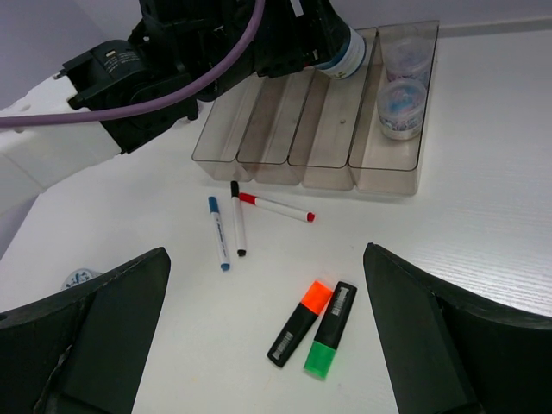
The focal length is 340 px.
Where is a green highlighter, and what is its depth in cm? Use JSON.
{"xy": [336, 315], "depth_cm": 38.0}
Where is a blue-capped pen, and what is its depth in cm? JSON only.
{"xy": [213, 206], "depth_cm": 51.6}
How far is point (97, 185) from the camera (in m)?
0.650
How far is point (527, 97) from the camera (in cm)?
41.9
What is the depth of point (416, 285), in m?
0.096
